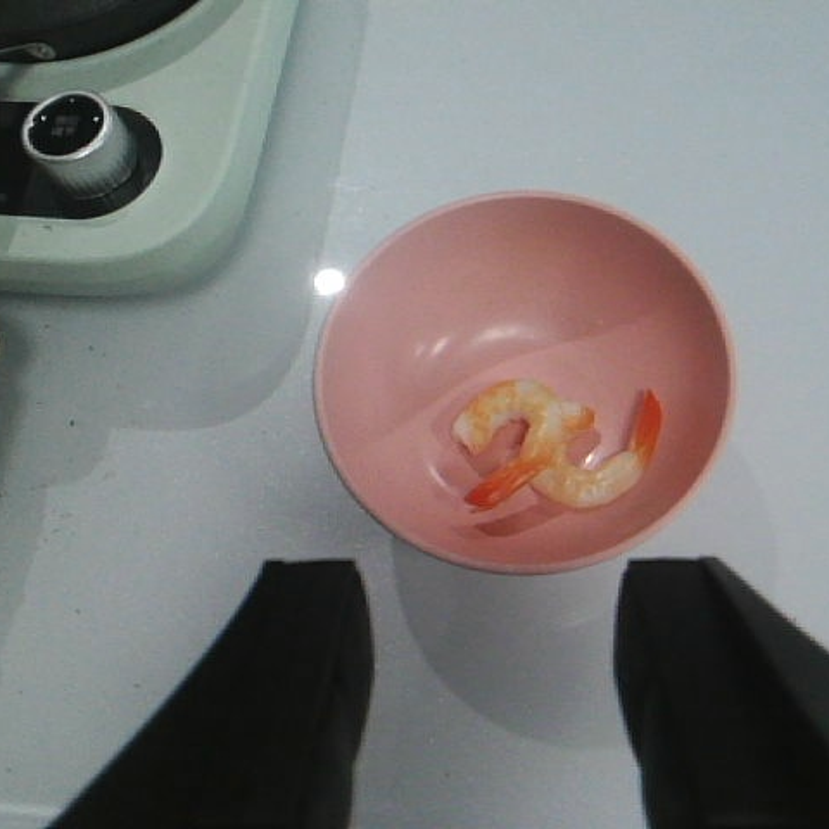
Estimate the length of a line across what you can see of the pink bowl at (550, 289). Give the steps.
Actual size: about 13.1 cm
Edges: (344, 292), (706, 473)
Size in pixels = sqrt((706 - 344)^2 + (473 - 292)^2) = 405 px
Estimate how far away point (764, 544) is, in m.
0.302
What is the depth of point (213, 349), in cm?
34.8
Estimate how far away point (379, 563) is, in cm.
30.7
